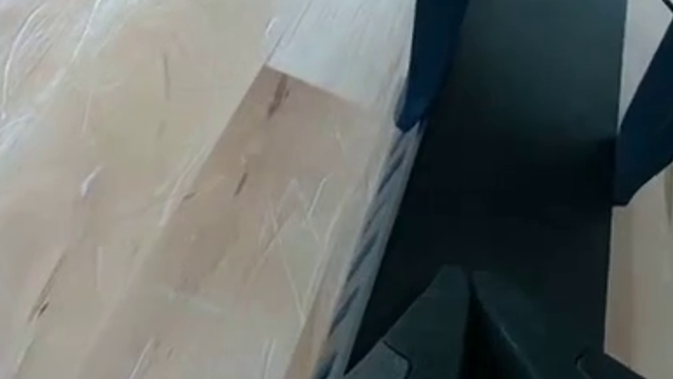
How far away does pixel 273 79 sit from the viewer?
0.554 ft

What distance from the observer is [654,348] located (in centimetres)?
15.3

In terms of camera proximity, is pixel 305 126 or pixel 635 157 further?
pixel 305 126

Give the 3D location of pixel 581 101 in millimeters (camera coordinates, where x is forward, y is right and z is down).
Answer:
(137, 63, -23)

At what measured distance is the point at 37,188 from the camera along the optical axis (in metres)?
0.144

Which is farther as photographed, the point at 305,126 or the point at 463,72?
the point at 305,126

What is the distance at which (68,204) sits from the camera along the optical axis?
0.144 metres

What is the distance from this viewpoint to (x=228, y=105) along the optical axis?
0.163 meters

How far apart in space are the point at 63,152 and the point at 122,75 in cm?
2.7

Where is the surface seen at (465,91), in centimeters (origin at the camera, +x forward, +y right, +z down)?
(13.2, 3.1, -2.3)

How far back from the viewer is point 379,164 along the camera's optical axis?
0.535 ft

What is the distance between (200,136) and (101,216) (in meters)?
0.032

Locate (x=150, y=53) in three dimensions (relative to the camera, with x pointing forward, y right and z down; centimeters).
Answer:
(16.5, -5.1, -3.8)

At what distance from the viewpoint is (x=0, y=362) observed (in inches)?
4.98

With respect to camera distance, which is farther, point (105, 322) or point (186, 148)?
point (186, 148)

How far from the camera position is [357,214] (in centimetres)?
15.5

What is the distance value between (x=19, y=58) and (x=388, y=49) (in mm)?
102

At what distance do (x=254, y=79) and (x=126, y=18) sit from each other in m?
0.040

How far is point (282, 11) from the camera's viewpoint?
0.180 metres

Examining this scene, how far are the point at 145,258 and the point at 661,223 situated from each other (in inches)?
6.10

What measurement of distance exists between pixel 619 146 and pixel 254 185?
9.4cm
